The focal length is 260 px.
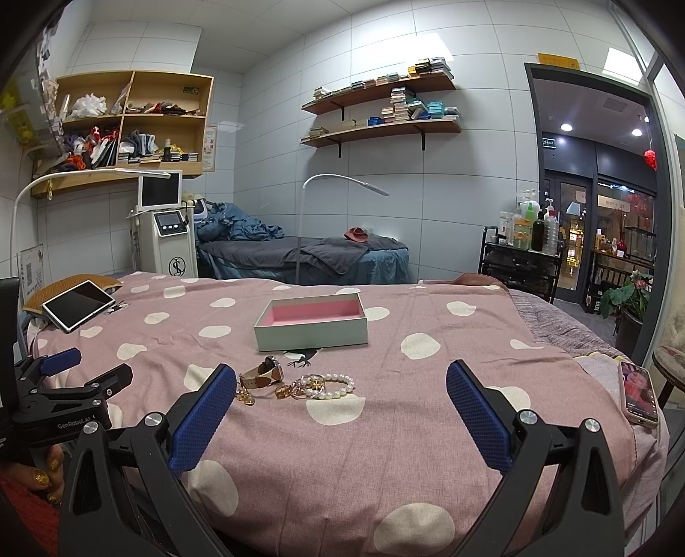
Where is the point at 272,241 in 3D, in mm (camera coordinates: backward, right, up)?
(-1944, -529, 362)

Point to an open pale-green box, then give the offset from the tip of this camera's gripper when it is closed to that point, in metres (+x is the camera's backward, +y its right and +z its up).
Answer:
[311,328], offset (-0.311, -0.052, -0.030)

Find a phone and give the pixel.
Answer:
(639, 393)

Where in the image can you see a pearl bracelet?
(336, 386)

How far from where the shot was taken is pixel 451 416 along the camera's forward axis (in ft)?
0.804

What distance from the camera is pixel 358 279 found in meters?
1.215

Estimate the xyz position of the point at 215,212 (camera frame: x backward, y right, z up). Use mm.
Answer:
(-2056, -1118, 674)

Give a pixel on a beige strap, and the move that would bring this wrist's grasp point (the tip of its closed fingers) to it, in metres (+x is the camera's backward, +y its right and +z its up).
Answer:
[266,374], offset (-0.193, -0.101, -0.075)

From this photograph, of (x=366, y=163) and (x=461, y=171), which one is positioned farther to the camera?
(x=366, y=163)

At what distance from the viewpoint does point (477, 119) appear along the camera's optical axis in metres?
1.172

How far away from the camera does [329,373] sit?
36.7 centimetres

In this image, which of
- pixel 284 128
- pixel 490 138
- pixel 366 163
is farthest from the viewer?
pixel 284 128

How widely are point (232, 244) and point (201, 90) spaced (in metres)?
1.460

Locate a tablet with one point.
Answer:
(78, 305)

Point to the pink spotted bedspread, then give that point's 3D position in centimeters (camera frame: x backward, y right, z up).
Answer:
[428, 429], at (-23.5, 9.0, -14.6)

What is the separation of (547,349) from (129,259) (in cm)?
237.0

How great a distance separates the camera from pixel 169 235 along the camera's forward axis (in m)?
1.375

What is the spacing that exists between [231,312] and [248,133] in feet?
9.195

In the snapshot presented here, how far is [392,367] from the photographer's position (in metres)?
0.365

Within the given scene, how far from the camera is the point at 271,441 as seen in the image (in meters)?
0.229

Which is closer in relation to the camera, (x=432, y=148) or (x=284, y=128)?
(x=432, y=148)

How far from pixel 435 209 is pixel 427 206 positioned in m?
0.051

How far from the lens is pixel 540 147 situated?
0.987m
